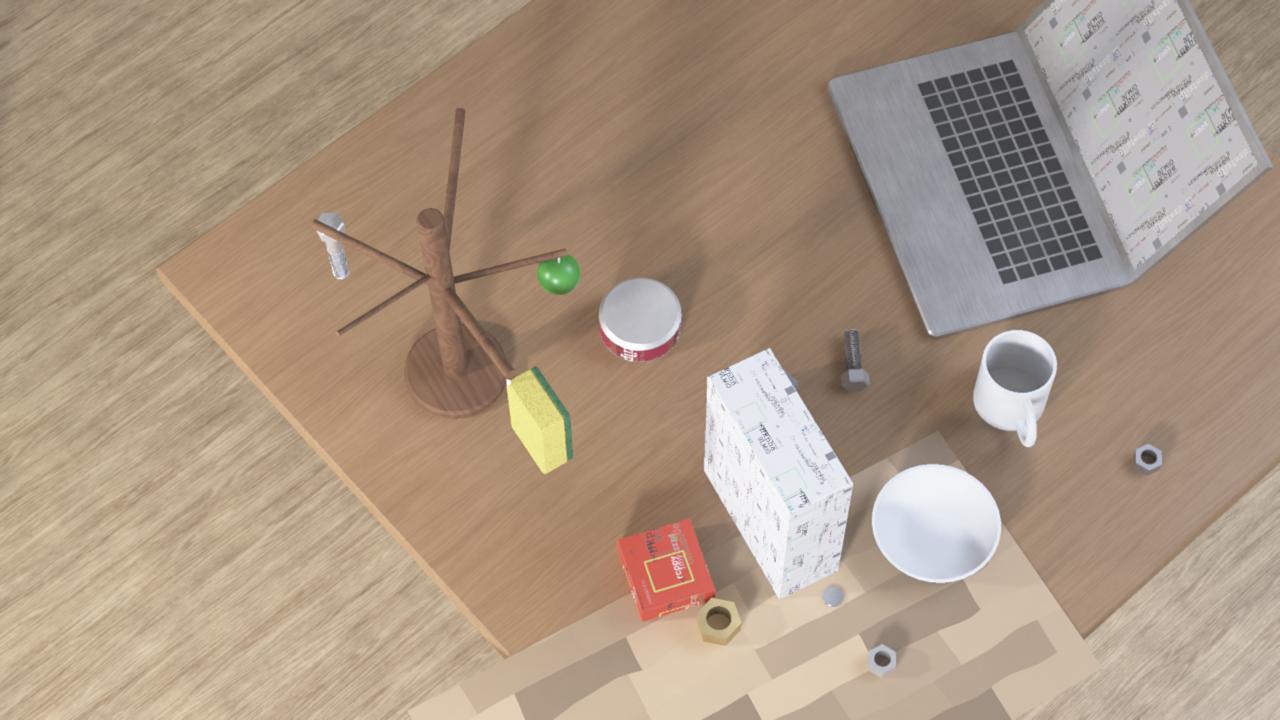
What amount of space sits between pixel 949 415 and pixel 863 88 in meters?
0.399

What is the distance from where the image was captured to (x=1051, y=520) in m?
2.315

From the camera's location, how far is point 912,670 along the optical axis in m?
2.242

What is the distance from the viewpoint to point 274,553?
3.107 meters

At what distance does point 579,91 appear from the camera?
2557 millimetres

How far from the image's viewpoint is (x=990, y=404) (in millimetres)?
2332

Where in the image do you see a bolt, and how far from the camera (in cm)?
(853,364), 237.6 cm

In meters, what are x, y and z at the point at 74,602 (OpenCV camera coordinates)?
(-0.749, 0.321, 3.077)

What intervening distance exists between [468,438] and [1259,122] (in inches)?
61.73

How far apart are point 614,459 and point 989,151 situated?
53.9 centimetres

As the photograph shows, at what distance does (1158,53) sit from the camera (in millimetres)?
2405

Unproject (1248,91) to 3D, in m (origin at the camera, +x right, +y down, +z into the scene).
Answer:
(0.900, -0.397, 3.437)

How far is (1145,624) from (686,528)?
100.1cm

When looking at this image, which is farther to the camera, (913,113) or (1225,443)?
(913,113)

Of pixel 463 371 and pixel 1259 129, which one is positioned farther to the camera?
pixel 1259 129

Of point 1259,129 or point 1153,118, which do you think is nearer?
point 1153,118

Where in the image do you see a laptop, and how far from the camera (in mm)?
(1048, 157), 2498 mm

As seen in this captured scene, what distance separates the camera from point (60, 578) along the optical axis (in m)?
3.093

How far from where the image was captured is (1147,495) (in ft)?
7.632
